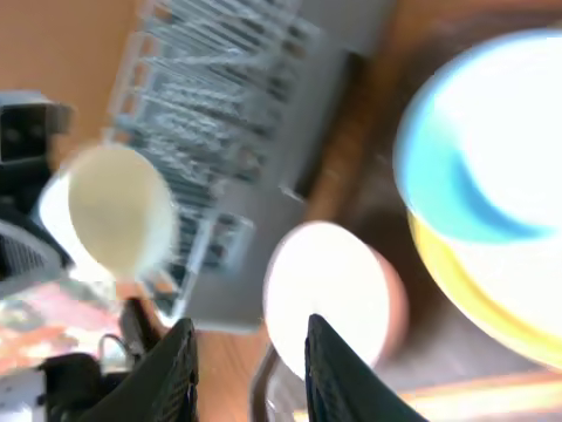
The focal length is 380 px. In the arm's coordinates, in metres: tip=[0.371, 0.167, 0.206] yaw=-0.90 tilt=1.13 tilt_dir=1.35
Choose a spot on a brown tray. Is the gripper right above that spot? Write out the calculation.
Brown tray: pixel (453, 368)
Going straight down, the gripper lands at: (533, 350)
Offset right in the picture ≈ -0.054 m
Offset up in the picture ≈ -0.012 m
Picture right, in the arm's axes = (cos(yaw), sin(yaw)) = (cos(-0.90), sin(-0.90)) = (0.622, -0.783)
Picture up, in the arm's axes = (-sin(yaw), cos(yaw)) = (0.783, 0.622)
Move = offset right · picture right + offset up · picture up = -0.054 · (0.622, -0.783) + (-0.012) · (0.783, 0.622) = (-0.043, 0.035) m
Target = tip + move = (0.371, 0.167) + (-0.043, 0.035) = (0.328, 0.202) m
Length of the move = √((-0.043)² + 0.035²) = 0.055 m
Lined up (within 0.02 m)? 0.055 ≥ 0.02, so no
